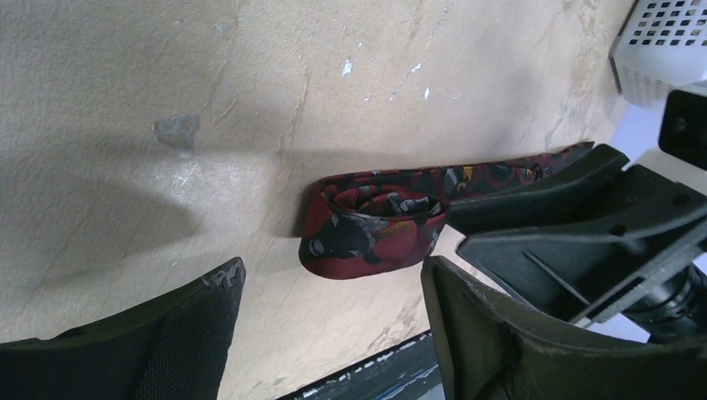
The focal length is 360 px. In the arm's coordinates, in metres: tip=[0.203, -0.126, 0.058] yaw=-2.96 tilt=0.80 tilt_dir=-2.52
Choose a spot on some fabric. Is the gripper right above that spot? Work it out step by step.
Fabric: pixel (374, 249)
Going straight down, the gripper lands at: (272, 215)
Error right in the picture ≈ 0.031 m
Error up in the picture ≈ -0.014 m
Picture right, in the arm's axes = (cos(yaw), sin(yaw)) = (cos(-2.96), sin(-2.96)) = (-0.984, -0.181)
Picture up, in the arm's axes = (-sin(yaw), cos(yaw)) = (0.181, -0.984)
Move = error right × picture right + error up × picture up = 0.031 × (-0.984, -0.181) + (-0.014) × (0.181, -0.984) = (-0.033, 0.008) m
New position = tip + move = (0.203, -0.126) + (-0.033, 0.008) = (0.170, -0.118) m
Length of the move = √((-0.033)² + 0.008²) = 0.034 m
Lined up (within 0.02 m)? 0.034 ≥ 0.02, so no
